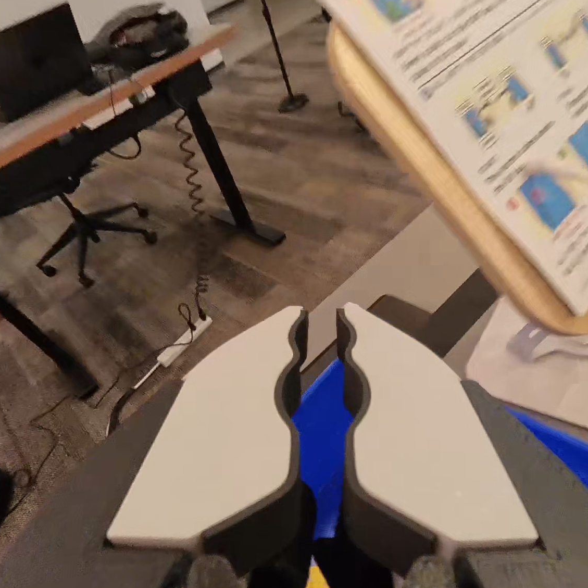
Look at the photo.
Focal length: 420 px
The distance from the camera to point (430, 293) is 51 centimeters.
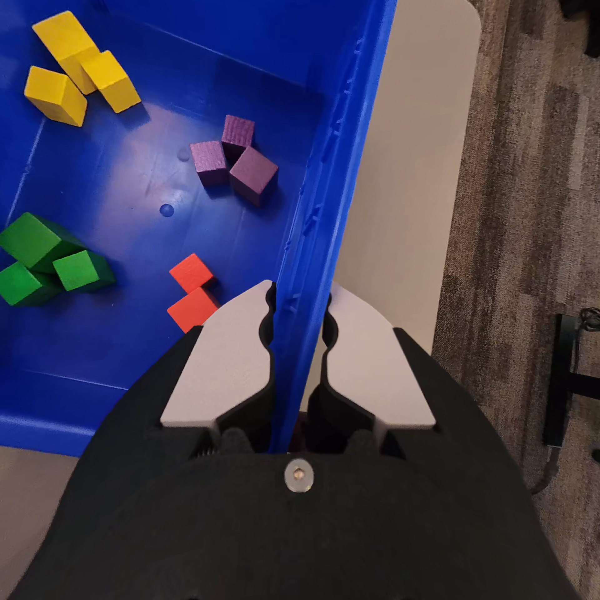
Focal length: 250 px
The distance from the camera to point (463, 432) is 6 centimeters.
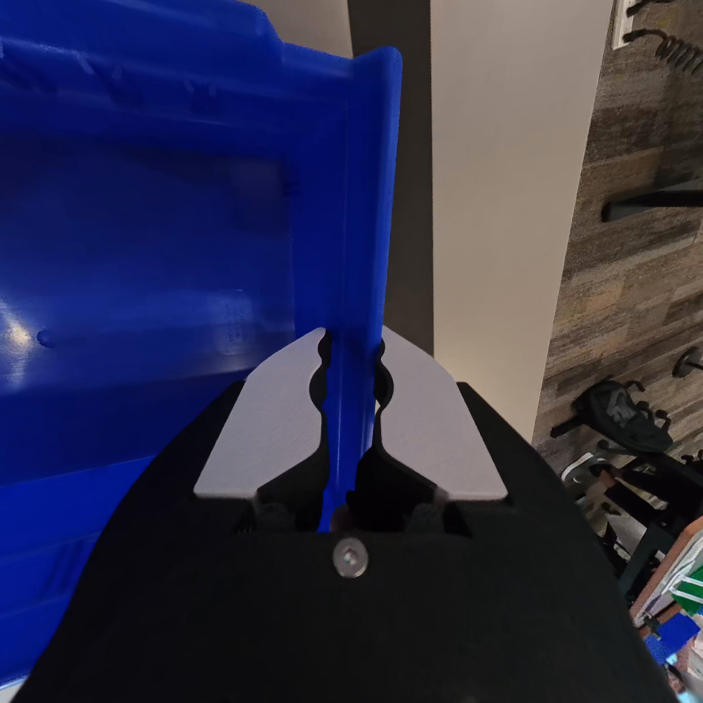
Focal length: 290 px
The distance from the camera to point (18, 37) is 8 centimeters.
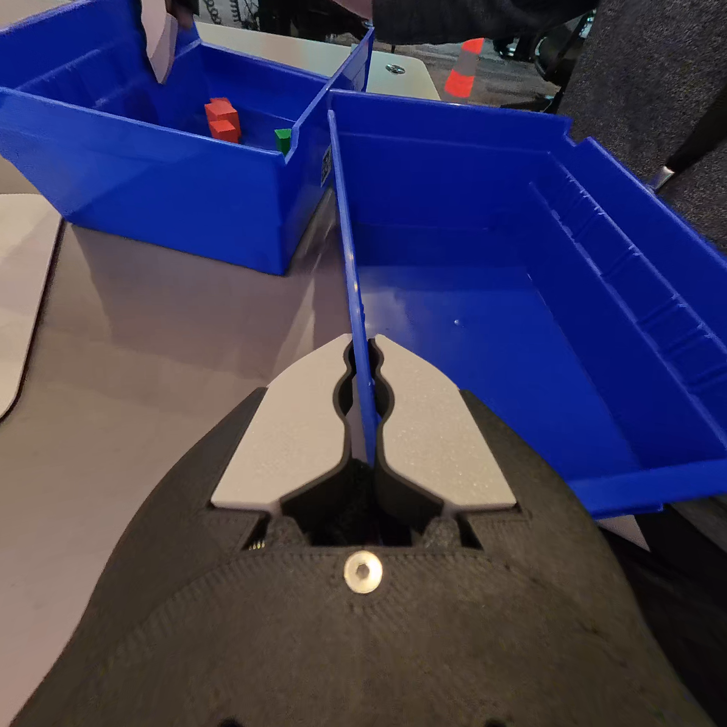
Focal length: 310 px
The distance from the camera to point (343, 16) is 162 centimeters.
